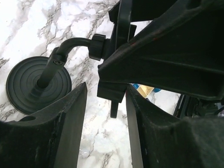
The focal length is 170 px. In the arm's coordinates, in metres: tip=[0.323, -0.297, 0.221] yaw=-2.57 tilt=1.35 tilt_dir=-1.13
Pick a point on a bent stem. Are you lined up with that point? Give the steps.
Bent stem: at (66, 50)
Spot straight below the gripper: (105, 88)
Gap right in the picture ≈ -0.032 m
Gap up in the picture ≈ 0.047 m
Picture right, in the arm's axes = (cos(yaw), sin(yaw)) = (cos(-2.57), sin(-2.57)) = (-0.841, -0.541)
Picture up, in the arm's axes = (-sin(yaw), cos(yaw)) = (0.541, -0.841)
Move = gap right · picture right + gap up · picture up = -0.032 · (-0.841, -0.541) + 0.047 · (0.541, -0.841) = (0.052, -0.022) m
Goal = tip + move = (0.323, -0.297) + (0.052, -0.022) = (0.375, -0.319) m
Length of the move = √(0.052² + (-0.022)²) = 0.056 m
Lined up (within 0.02 m)? 0.056 ≥ 0.02, so no
